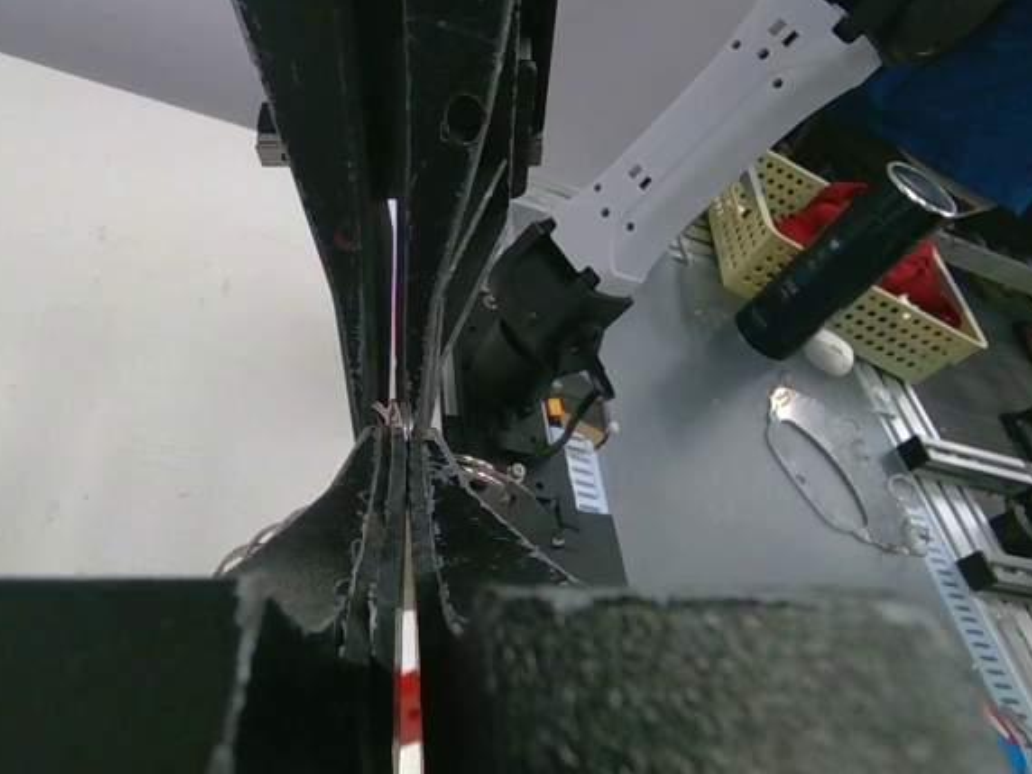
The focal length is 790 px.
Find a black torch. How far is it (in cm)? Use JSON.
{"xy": [897, 213], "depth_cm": 68.2}
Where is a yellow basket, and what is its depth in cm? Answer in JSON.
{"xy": [897, 336], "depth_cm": 85.4}
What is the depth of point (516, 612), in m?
0.033
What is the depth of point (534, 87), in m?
0.196
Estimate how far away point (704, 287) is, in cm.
84.4
